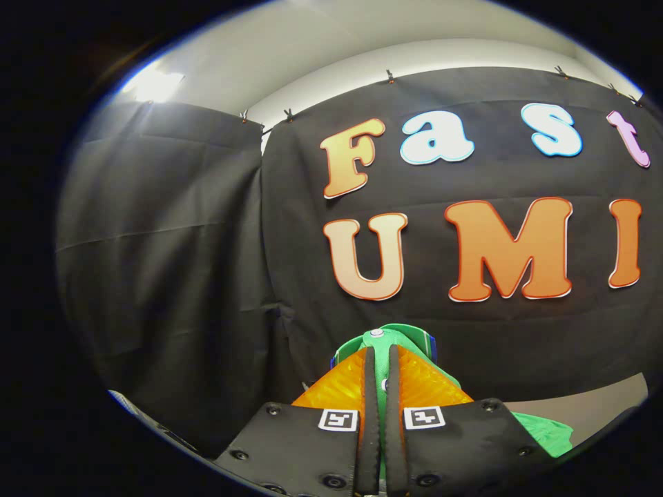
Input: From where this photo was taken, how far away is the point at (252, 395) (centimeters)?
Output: It's 67.2cm away.
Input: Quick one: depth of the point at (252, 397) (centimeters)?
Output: Around 66.6cm.
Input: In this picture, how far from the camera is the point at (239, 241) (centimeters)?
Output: Roughly 85.5cm from the viewpoint.
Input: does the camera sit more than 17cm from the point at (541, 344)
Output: Yes
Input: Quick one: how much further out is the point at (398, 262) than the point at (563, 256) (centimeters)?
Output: The point at (398, 262) sits 32.3cm further back.
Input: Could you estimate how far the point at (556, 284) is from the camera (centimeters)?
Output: Maybe 35.7cm.
